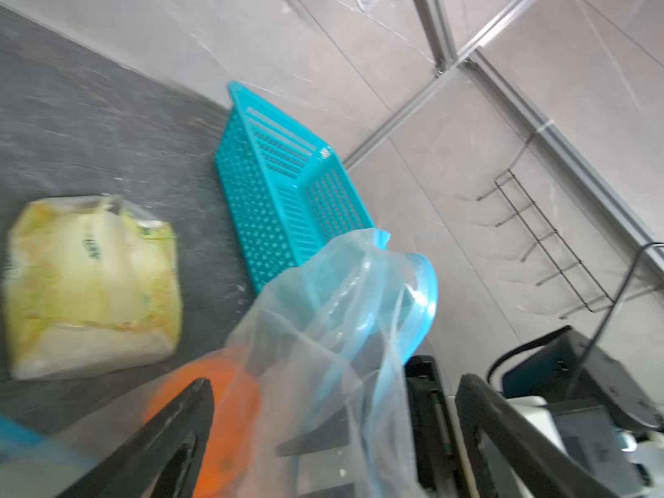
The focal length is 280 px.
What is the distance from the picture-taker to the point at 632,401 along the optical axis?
0.156 metres

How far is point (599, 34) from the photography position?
0.596 m

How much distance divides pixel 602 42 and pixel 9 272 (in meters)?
1.010

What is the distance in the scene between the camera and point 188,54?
0.436 metres

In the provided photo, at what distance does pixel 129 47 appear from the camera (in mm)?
391

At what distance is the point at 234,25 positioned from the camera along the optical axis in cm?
43.4

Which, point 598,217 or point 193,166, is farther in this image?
point 598,217

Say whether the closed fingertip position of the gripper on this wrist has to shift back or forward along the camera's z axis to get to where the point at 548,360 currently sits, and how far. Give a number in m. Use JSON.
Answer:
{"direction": "forward", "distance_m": 0.077}

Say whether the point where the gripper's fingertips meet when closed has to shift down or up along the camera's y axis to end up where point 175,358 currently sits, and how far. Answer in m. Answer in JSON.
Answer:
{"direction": "down", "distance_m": 0.041}

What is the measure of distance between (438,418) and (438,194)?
2.332ft

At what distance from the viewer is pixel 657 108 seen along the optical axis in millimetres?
550

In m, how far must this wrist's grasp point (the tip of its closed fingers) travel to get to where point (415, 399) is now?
0.094

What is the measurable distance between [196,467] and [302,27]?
0.591 m

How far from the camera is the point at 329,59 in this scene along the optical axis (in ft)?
1.863

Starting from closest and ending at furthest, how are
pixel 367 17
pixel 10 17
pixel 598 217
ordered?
pixel 10 17 < pixel 367 17 < pixel 598 217

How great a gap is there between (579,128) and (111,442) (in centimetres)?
91.0

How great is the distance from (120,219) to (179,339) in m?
0.109

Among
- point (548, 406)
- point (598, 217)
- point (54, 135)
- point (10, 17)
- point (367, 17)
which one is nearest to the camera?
point (548, 406)

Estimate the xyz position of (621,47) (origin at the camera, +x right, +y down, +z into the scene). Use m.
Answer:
(0.629, -0.410, 0.578)

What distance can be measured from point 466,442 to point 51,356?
228 mm

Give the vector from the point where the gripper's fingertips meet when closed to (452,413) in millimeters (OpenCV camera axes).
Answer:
(74, 48, 78)

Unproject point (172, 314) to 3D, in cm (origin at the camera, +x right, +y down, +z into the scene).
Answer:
(-13.3, 5.1, 23.7)

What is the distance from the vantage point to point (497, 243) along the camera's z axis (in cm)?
71.3

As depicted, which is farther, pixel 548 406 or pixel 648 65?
pixel 648 65

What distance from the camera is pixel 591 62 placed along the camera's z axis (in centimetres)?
60.4

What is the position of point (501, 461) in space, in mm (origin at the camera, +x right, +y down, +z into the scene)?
(48, 57, 81)

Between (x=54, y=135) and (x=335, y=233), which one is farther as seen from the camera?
(x=335, y=233)
